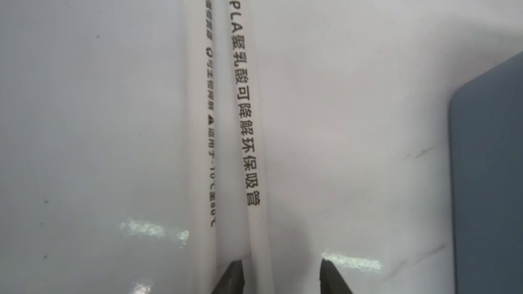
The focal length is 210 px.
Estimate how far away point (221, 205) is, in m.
0.096
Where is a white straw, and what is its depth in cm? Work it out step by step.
Pixel: (201, 68)
Opposite edges: (188, 141), (214, 141)
Apparent span = 214 - 188 = 26 px
Real span ≈ 1.1 cm
Distance = focal length * real span / apparent span = 210 * 1.1 / 26 = 8.9 cm
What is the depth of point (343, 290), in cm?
7.5
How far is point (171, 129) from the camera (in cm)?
9.5
